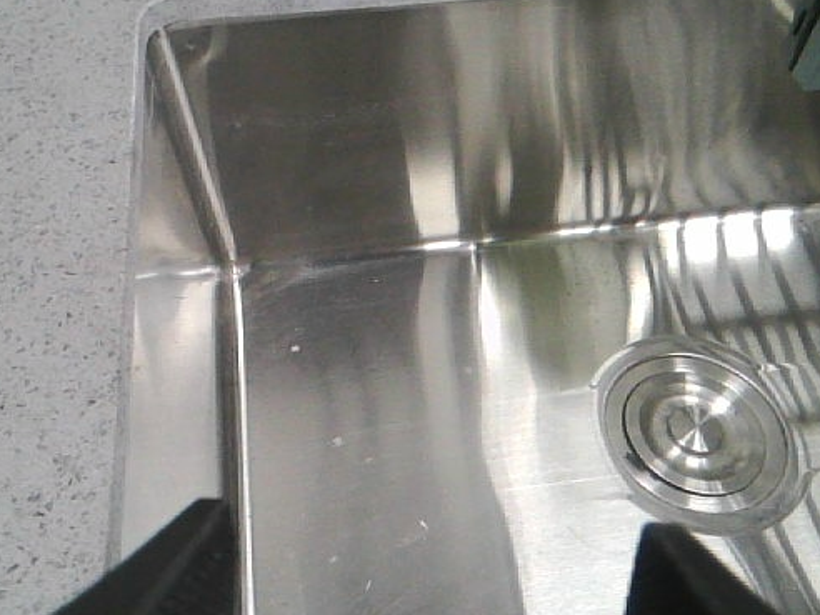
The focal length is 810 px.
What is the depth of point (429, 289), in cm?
54.9
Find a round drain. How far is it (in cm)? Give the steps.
Pixel: (694, 429)
Opposite edges: (649, 340), (743, 529)
Size in pixels = √((743 - 649)² + (529 - 340)²) = 211 px
Real size ≈ 12.9 cm
Distance from the camera = focal length × real size / size in pixels = 810 × 12.9 / 211 = 49.5 cm
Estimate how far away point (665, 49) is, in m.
0.470
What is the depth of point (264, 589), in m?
0.438
